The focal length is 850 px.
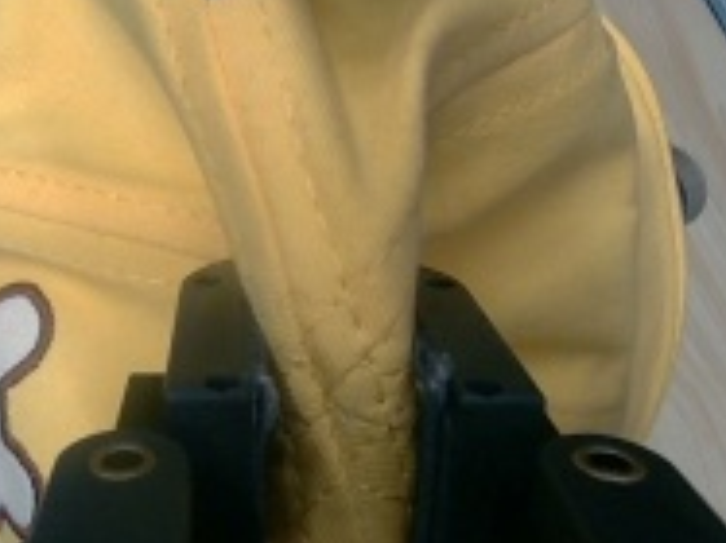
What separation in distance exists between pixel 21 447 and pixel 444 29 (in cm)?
8.6

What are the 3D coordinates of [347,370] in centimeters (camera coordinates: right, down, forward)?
(-0.2, 1.0, 8.8)

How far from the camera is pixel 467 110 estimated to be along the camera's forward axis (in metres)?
0.132

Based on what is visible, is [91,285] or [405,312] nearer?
[405,312]

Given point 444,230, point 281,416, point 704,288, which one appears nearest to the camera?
point 281,416

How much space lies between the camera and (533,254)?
15.6 centimetres

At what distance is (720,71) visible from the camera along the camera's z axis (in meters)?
0.514

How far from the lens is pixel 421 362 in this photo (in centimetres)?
9.0

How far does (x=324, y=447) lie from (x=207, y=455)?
0.016m

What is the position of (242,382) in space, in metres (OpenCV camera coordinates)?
(-0.011, 0.010, 0.078)

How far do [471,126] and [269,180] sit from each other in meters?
0.057

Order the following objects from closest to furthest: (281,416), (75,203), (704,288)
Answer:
(281,416) < (75,203) < (704,288)

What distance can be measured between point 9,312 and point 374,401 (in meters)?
0.065

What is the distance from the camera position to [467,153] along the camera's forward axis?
0.447 ft

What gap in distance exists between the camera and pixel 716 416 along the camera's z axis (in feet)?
1.481

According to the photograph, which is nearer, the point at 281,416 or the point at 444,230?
the point at 281,416

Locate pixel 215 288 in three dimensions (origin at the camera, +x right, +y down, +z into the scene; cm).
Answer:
(-1.8, 0.2, 10.2)

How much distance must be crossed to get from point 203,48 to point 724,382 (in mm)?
430

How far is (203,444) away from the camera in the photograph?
7.6cm

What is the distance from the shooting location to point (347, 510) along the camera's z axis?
0.089m

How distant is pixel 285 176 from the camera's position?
8.5 centimetres

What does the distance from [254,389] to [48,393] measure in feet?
0.182

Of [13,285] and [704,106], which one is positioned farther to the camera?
[704,106]
